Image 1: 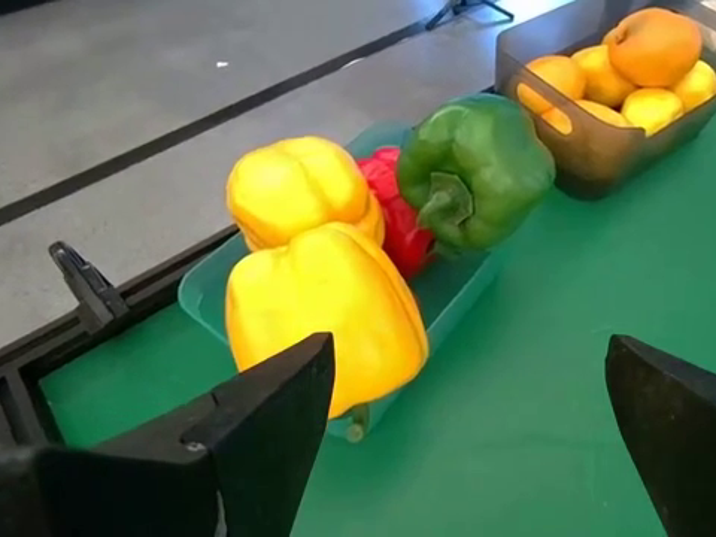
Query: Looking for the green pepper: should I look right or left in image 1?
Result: right
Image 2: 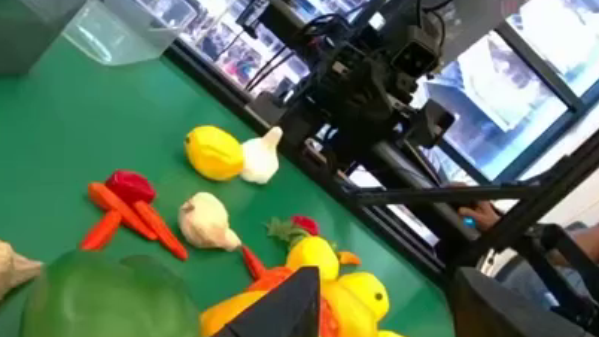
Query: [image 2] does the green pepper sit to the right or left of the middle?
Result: left
